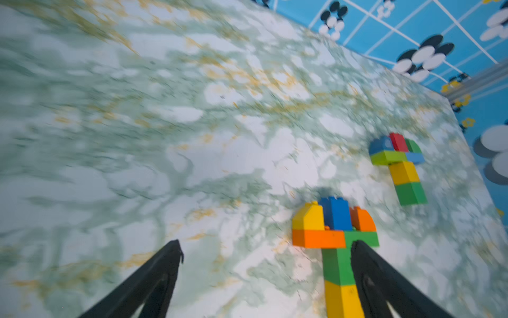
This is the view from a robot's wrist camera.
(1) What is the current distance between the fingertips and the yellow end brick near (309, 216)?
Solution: The yellow end brick near (309, 216) lies roughly 159 millimeters from the fingertips.
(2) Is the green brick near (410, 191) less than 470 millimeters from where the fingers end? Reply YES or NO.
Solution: YES
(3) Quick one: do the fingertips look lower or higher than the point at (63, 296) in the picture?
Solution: The fingertips are higher in the picture.
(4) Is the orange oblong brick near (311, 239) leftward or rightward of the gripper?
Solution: In this image, the orange oblong brick near (311, 239) sits on the gripper's right.
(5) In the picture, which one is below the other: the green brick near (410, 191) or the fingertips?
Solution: In the picture, the fingertips are below the green brick near (410, 191).
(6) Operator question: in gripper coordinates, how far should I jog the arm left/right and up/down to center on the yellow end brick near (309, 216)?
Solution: The sideways and vertical offset from the gripper's axis to the yellow end brick near (309, 216) is 64 millimeters right and 94 millimeters down.
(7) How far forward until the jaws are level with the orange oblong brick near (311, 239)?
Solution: The fingertips would draw even with the orange oblong brick near (311, 239) after a forward move of 93 millimeters.
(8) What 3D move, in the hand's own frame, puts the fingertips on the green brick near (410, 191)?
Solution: The fingertips will meet the green brick near (410, 191) after a gripper-frame move of 281 millimeters right, 131 millimeters down and 205 millimeters forward.
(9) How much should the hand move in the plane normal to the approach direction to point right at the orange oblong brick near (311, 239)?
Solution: In the gripper's own frame, pointing the fingers straight at the orange oblong brick near (311, 239) calls for a shift of 63 millimeters right and 110 millimeters down.
